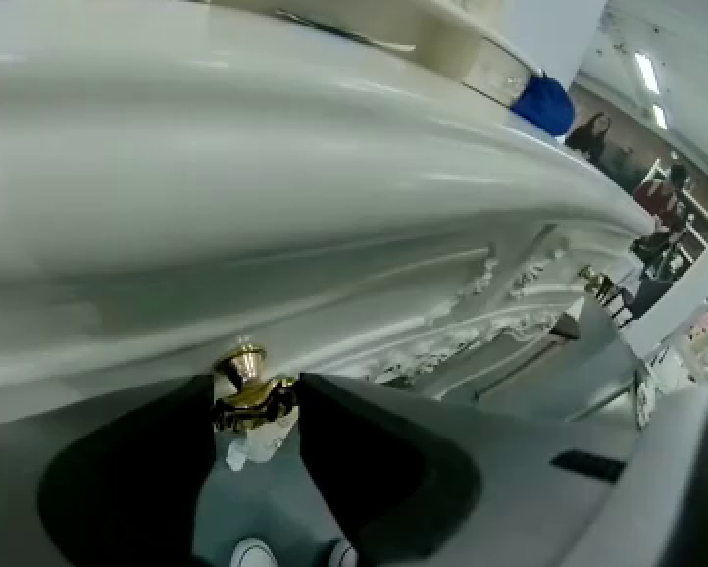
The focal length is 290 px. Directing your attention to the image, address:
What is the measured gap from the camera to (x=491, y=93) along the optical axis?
43.9 centimetres

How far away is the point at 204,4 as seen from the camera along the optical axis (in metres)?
0.17

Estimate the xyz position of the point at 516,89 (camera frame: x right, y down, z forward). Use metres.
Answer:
(0.307, -0.317, 0.455)

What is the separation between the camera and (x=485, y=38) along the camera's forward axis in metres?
0.35

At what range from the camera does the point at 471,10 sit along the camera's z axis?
413 mm

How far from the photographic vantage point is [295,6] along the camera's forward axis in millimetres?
291

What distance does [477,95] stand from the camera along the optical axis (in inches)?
16.89

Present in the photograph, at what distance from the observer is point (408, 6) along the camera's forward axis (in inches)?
12.86

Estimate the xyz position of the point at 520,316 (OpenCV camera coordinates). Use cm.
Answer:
(19.7, 4.2, 35.7)

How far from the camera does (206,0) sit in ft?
0.58

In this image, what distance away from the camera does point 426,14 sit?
0.34m
